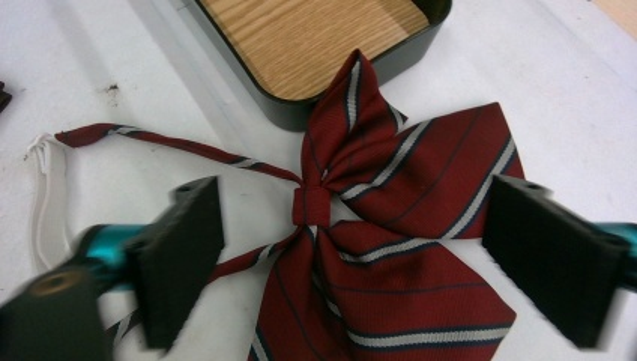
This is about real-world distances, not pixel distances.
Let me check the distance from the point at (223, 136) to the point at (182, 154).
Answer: 21 mm
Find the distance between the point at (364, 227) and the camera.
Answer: 134 mm
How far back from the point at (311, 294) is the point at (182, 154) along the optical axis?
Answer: 25 mm
